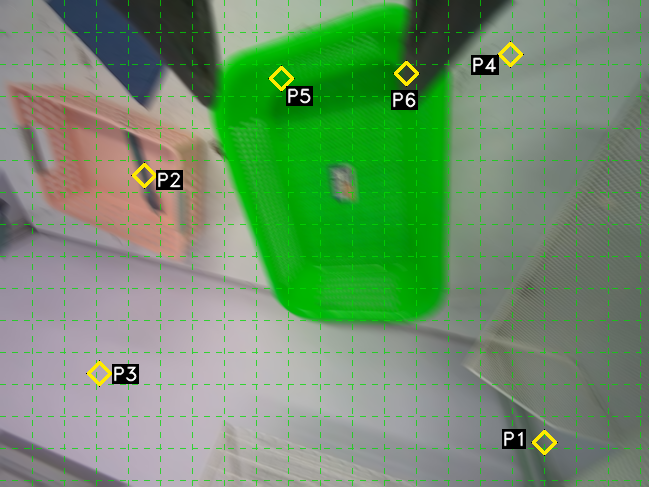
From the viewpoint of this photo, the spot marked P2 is 0.507 m away.
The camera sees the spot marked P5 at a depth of 0.356 m.
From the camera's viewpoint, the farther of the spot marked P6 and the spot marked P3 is the spot marked P3.
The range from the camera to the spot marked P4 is 0.330 m.
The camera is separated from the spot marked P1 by 0.419 m.
